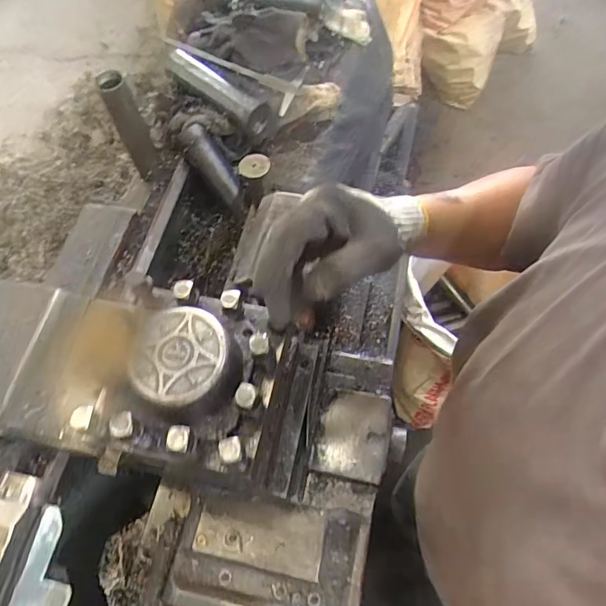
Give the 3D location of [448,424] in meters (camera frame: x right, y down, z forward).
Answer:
(0.121, 0.101, 0.404)

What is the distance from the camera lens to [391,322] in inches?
24.65

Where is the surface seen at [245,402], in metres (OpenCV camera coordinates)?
(-0.045, 0.078, 0.380)

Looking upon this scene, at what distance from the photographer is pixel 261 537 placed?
1.715 feet

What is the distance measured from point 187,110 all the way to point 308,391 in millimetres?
524

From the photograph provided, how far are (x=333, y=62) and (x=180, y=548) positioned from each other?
0.782 metres

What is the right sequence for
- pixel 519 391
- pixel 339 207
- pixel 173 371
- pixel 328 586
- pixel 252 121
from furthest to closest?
1. pixel 252 121
2. pixel 328 586
3. pixel 173 371
4. pixel 339 207
5. pixel 519 391

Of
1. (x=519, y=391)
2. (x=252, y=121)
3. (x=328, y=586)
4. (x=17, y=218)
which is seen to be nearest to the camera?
(x=519, y=391)

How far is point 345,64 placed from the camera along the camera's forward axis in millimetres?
876

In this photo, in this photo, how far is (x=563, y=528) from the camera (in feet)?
0.838

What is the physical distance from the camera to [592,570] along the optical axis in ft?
0.760

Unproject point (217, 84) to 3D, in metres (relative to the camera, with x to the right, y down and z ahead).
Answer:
(-0.138, -0.352, 0.783)

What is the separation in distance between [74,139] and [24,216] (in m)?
0.457

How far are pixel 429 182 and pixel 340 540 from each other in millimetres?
1530

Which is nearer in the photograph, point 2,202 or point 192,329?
point 192,329

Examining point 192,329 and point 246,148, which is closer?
point 192,329

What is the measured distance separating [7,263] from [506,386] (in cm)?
167.3

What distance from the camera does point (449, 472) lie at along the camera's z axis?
1.304 feet

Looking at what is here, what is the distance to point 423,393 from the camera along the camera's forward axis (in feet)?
4.159

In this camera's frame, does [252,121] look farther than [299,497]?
Yes

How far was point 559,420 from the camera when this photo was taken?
270 mm

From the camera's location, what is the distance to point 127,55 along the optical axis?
7.629ft

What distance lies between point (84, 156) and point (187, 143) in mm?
1215
